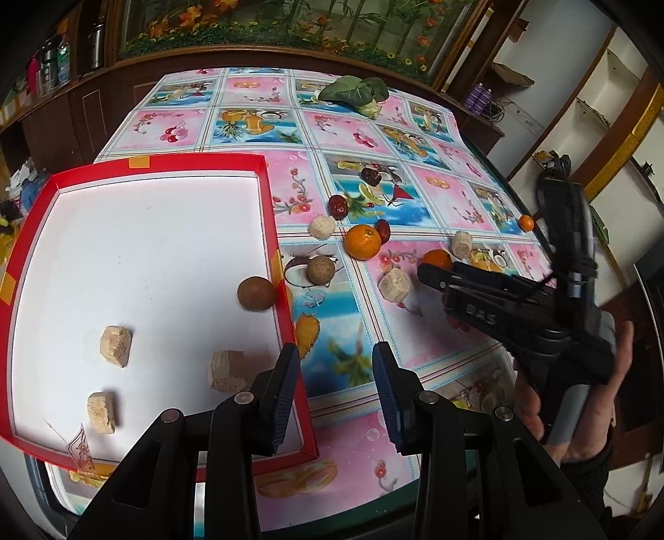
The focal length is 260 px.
Which of the point at (438, 371) and the point at (488, 169) is at the front, depth-wise? Use a full sentence. Of the point at (488, 169) and the point at (438, 371), the one nearer the lens is the point at (438, 371).
In the actual world, the point at (254, 327) is how far from the point at (389, 261), in millimetres? A rough figure will do. Use a full sentence. The real-world distance between the point at (254, 327) and the point at (389, 261) is approximately 145 mm.
Is the point at (254, 327) located more distant from the camera compared to the point at (494, 111)? nope
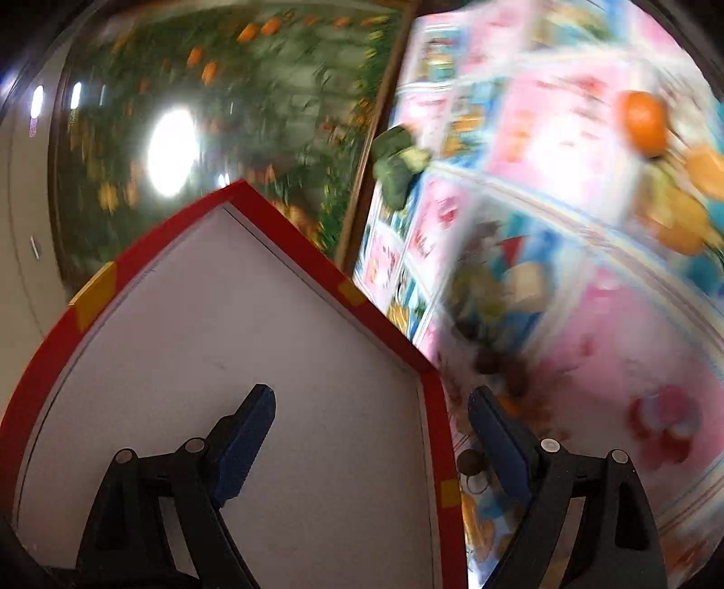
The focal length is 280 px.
Which of the point at (496, 147) and the point at (534, 272) is at the front, depth-wise? Use a full sentence. Of the point at (534, 272) and the point at (496, 147), the one nearer the lens is the point at (534, 272).
In the actual world, the point at (534, 272) is how far from the point at (439, 316), in millimetres? A rough figure will do. Use a full sentence. The real-world distance between the point at (534, 272) and the point at (439, 316) is approximately 132 mm.
Is the point at (492, 512) located more distant from the camera compared to the point at (292, 130)? nope
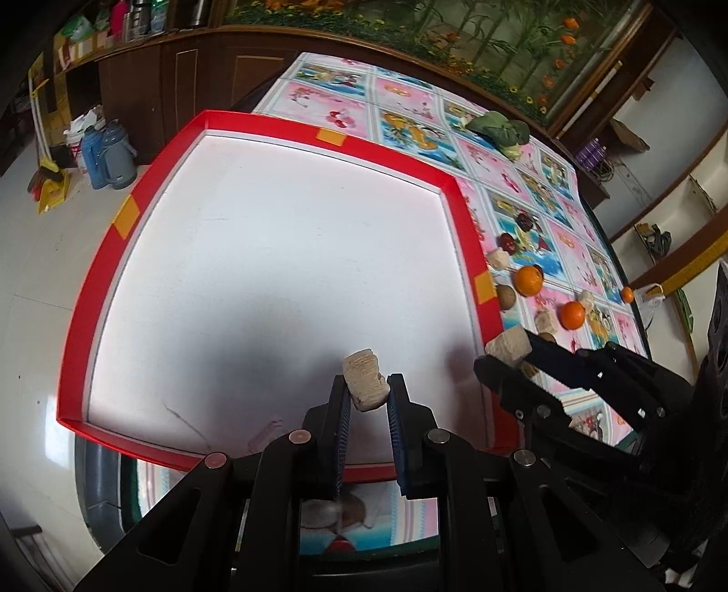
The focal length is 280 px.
Which of the point at (424, 105) and the point at (348, 343) is at the front, depth-wise? Use a full sentence. Of the point at (348, 343) and the point at (424, 105), the one nearer the lens is the point at (348, 343).
In the actual world, the point at (348, 343) is how far from the point at (424, 105), in millimetres? A rough figure will do. Use a full sentence. The real-world distance between the point at (348, 343) and the point at (424, 105) is approximately 499 mm.
Is the point at (513, 356) located more distant from the camera compared to the point at (517, 309)? nope
